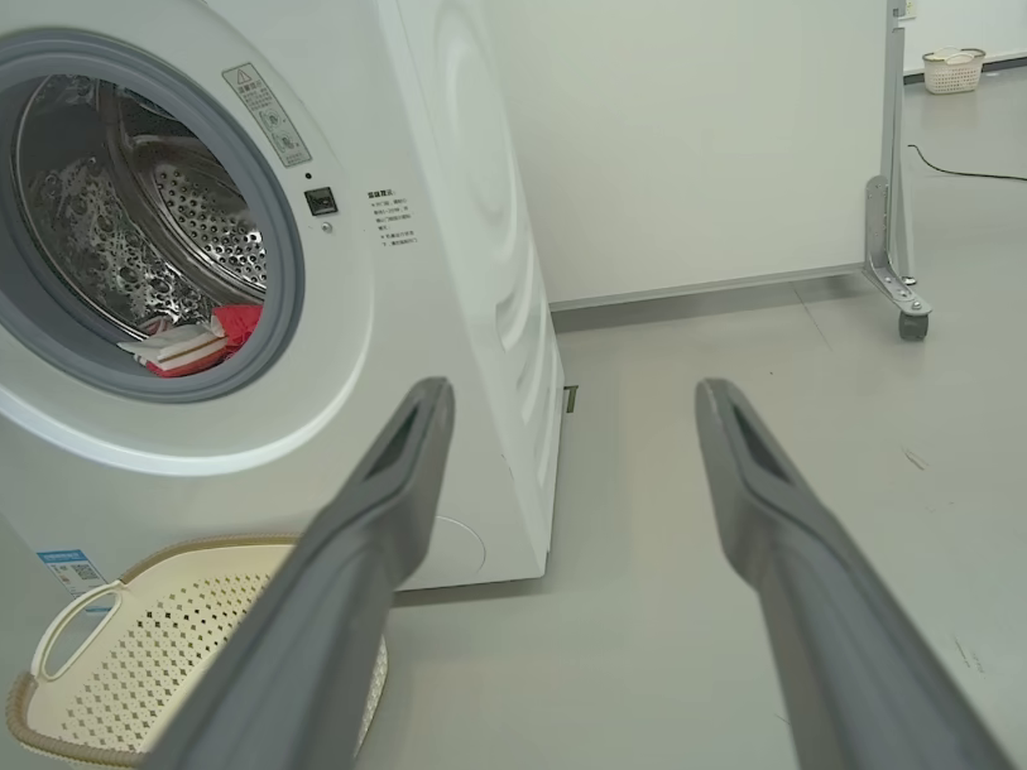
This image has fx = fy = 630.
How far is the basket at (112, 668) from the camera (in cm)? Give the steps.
Physical span ≈ 22.0 cm
Edges: (51, 756), (204, 540)
Span in the image = √((204 − 51)² + (756 − 540)²) = 265 px
Depth = focal length × physical span / span in the image = 630 × 22.0 / 265 = 52.3 cm
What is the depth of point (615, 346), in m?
1.14
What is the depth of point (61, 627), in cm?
54.6
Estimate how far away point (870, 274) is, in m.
1.09
